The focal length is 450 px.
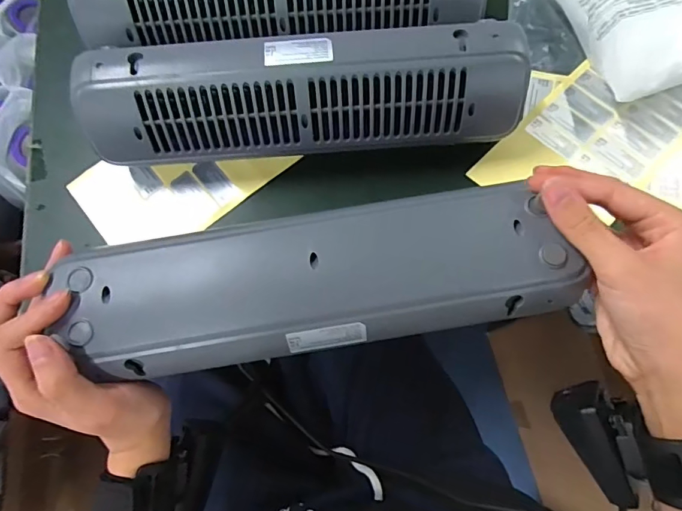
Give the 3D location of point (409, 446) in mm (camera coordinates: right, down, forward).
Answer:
(68, 190, 444)

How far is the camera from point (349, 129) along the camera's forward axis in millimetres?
321

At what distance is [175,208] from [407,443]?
12.31 inches

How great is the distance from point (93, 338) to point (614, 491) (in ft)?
1.064

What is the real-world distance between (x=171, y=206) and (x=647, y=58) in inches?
15.23

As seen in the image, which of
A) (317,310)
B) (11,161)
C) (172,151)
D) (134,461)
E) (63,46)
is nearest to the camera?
(317,310)

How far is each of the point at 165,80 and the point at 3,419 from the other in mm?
468

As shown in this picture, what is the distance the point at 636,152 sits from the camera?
353 millimetres

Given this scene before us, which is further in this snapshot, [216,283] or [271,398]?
[271,398]

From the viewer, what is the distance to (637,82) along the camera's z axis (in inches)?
13.44

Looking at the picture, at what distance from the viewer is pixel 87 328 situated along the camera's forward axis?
0.817ft

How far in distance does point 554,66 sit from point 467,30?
129 millimetres

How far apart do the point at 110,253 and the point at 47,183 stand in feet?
0.524

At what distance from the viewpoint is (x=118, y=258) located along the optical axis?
0.256 m

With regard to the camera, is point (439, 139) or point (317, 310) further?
point (439, 139)

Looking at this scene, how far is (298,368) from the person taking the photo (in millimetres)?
491

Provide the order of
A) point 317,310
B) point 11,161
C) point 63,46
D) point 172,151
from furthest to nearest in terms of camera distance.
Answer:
point 11,161 > point 63,46 > point 172,151 > point 317,310

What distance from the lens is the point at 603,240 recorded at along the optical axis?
0.763 ft

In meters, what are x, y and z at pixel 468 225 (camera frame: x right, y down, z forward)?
(0.074, -0.017, 0.260)

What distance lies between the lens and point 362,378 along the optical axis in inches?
18.63

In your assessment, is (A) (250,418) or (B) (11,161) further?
(B) (11,161)

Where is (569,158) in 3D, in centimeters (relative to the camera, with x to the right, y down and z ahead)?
(18.1, -7.7, 35.5)

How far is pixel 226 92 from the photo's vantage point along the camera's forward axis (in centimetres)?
30.3
